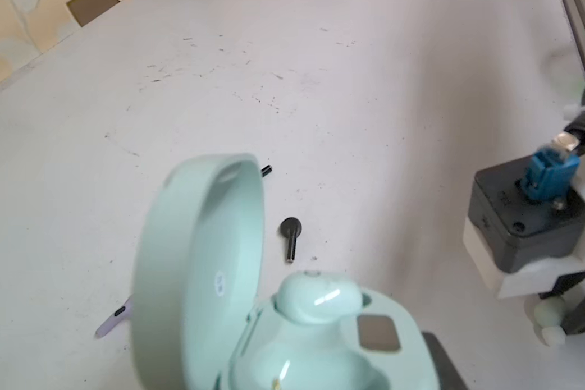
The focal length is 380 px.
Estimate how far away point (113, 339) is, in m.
0.246
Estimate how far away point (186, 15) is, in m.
0.596
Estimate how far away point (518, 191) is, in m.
0.145
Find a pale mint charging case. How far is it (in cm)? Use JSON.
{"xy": [315, 363], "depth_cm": 7.1}
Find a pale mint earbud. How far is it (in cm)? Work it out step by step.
Position in the image: (315, 298)
Edge pixels: (275, 297), (362, 297)
Span in the image = 362 - 275 = 87 px
Real span ≈ 2.1 cm
Depth = focal length · real span / span in the image = 380 · 2.1 / 87 = 9.2 cm
